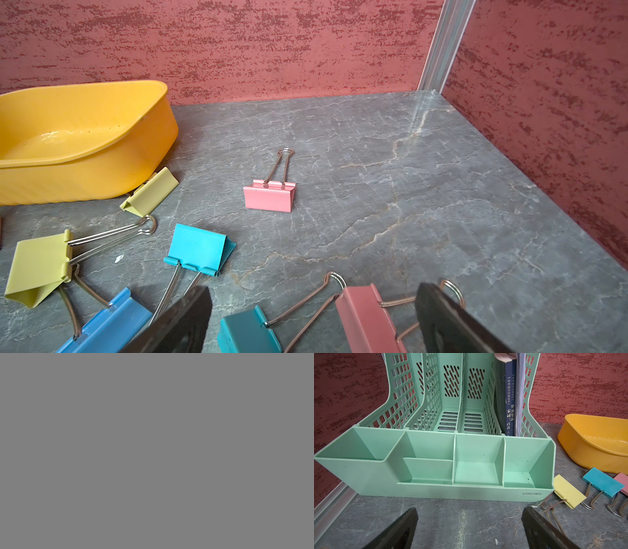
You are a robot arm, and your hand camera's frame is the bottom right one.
**teleop check: sideways distance from claw to the yellow clip at 569,494 (inches)? Reply in plain English.**
It's 7.0 in right.

**Is the TCP nearer the storage box at 585,447 or the mint-green file organizer at 433,488? Reply in plain English.**
Pretty sure it's the mint-green file organizer.

**How far does the hand have to reach forward to get level with the yellow clip at 569,494 (inches)? Reply in plain English.**
3.1 in forward.

